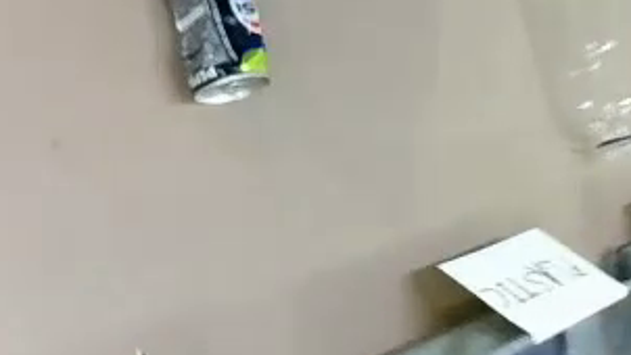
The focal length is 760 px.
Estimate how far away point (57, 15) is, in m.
0.455
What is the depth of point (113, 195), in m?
0.452
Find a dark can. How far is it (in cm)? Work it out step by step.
Position in the image: (216, 13)
Opposite edges: (173, 23), (256, 5)
Apparent size = √((256 − 173)² + (23 − 5)²) = 85 px
True size ≈ 5.7 cm
Depth = focal length × true size ÷ apparent size = 760 × 5.7 ÷ 85 = 51.0 cm
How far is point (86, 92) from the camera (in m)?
0.456
